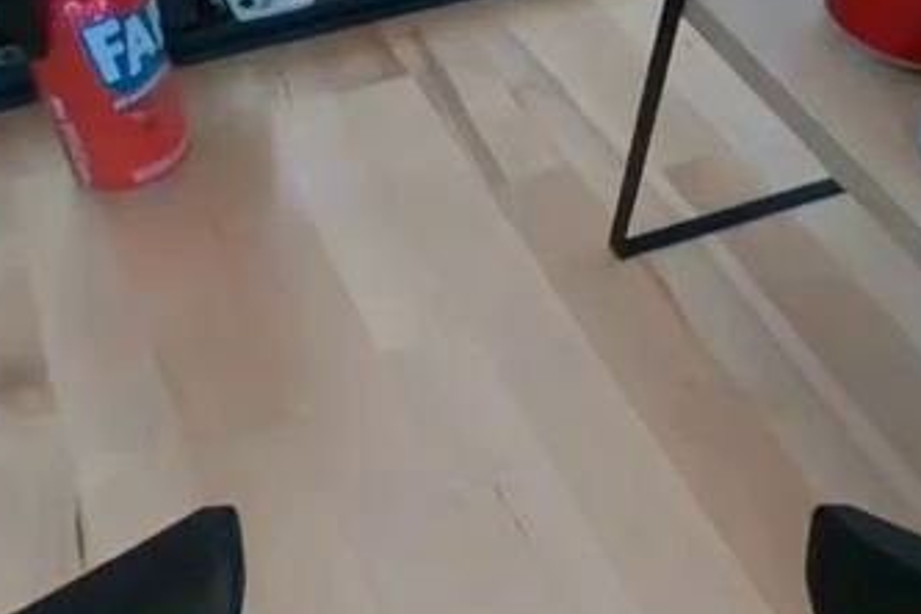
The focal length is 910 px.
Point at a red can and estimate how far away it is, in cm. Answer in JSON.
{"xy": [106, 84], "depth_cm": 41.7}
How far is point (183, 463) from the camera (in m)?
0.377
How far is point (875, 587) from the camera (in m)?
0.092
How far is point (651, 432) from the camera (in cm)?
39.1
